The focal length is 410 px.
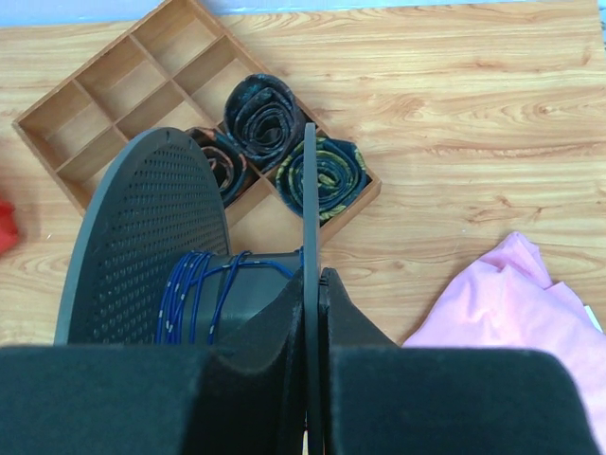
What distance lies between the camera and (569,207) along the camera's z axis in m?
0.433

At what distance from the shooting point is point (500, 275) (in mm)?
392

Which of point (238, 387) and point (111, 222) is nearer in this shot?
point (238, 387)

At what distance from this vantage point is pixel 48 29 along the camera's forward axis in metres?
0.577

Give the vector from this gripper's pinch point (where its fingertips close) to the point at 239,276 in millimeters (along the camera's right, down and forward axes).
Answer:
(-32, 2, 22)

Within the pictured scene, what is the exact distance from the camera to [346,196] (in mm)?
417

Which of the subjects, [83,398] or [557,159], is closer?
[83,398]

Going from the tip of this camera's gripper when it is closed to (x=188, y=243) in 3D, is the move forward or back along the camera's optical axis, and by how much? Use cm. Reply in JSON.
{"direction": "forward", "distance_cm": 3.3}

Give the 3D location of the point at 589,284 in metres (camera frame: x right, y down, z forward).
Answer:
(0.309, 0.062, 0.413)

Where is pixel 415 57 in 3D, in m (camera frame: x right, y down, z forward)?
(0.140, -0.212, 0.496)

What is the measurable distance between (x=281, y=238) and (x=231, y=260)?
29.2 cm

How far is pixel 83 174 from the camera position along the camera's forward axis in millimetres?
505

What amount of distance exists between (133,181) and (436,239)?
36.9cm

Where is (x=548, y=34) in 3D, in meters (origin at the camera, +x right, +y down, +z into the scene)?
(0.305, -0.240, 0.478)

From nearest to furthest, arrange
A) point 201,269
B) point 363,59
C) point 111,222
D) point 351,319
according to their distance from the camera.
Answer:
point 351,319 < point 111,222 < point 201,269 < point 363,59

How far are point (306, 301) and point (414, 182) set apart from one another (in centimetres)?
38.5

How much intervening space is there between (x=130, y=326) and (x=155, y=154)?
6.3cm

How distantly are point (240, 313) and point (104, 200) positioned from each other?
0.065 m

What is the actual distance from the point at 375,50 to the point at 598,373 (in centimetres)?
43.2

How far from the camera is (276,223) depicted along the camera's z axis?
472mm

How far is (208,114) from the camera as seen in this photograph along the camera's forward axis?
0.512m

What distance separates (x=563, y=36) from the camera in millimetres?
474

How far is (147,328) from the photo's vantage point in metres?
0.149

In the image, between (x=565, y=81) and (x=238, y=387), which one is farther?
(x=565, y=81)

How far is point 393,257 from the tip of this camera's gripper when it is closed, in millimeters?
315

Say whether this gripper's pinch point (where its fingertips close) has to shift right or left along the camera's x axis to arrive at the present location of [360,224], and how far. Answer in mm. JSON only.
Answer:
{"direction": "right", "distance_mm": 60}

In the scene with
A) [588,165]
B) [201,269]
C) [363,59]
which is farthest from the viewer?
[363,59]
